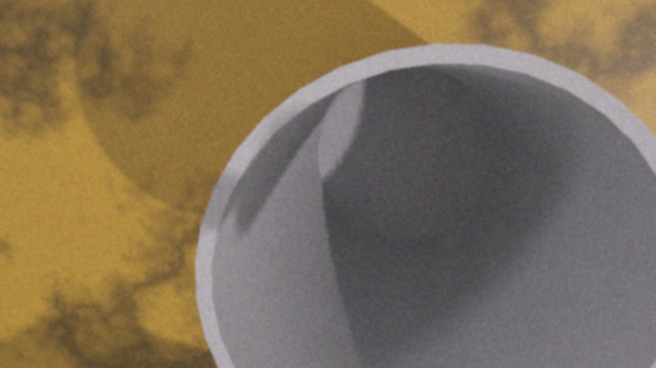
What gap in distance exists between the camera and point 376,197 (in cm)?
21.8

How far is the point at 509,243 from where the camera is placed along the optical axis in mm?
189

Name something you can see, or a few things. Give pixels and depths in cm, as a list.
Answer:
- cup (446, 268): 20.1 cm

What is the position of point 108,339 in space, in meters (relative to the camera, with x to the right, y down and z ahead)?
(-0.081, 0.057, 0.244)

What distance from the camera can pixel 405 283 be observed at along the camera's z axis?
0.649 feet

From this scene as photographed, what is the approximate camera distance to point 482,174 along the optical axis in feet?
0.703

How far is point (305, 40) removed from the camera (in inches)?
8.23

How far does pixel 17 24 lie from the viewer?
21.2 centimetres

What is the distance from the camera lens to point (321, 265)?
0.187 metres

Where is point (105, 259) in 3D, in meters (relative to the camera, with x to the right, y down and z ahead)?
(-0.078, 0.027, 0.234)

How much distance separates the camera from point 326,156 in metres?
0.215
